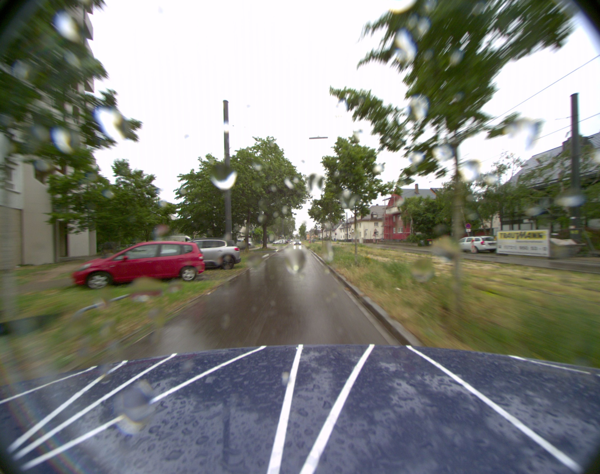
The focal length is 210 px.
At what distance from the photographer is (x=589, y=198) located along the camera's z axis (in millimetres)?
14492

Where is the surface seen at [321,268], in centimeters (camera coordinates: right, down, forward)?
(110, 156, 1142)

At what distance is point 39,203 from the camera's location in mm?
11682

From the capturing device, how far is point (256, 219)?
27574 millimetres

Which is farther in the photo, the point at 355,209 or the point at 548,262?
the point at 548,262

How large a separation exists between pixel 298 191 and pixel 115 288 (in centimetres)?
1460

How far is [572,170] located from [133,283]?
86.0 feet

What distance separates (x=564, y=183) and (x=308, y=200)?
2363 centimetres

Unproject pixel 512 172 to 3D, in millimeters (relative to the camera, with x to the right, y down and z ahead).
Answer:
(22222, -6967, 22110)

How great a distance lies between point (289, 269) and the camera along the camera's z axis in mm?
11569

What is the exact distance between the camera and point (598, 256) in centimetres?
1360

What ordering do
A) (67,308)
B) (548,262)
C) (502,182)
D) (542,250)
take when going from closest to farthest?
(67,308)
(548,262)
(542,250)
(502,182)

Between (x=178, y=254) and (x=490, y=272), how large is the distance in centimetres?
1395

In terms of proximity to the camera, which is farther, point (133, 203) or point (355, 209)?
point (133, 203)

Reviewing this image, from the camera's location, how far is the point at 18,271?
1001 cm

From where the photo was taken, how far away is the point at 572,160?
1452 centimetres

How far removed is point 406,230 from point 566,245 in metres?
30.7

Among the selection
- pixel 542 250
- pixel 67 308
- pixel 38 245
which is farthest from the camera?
pixel 542 250

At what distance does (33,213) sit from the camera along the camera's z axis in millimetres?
11570

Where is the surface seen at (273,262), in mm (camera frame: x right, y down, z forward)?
(-2016, 1697, 15442)

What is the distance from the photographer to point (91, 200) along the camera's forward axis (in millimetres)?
12833

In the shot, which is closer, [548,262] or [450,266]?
[450,266]

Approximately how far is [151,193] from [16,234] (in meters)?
6.38
